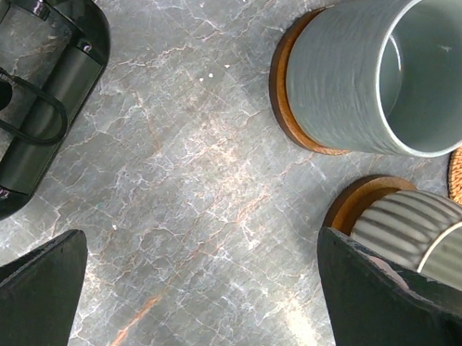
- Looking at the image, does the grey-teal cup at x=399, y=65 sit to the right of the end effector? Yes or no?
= yes
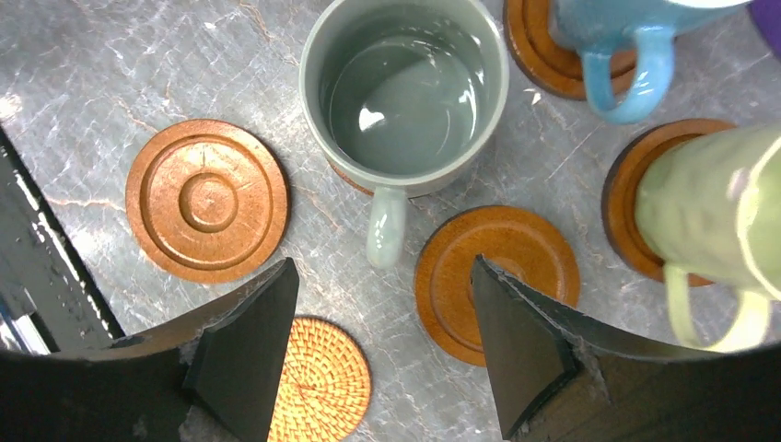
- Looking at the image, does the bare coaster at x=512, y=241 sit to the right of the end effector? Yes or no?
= yes
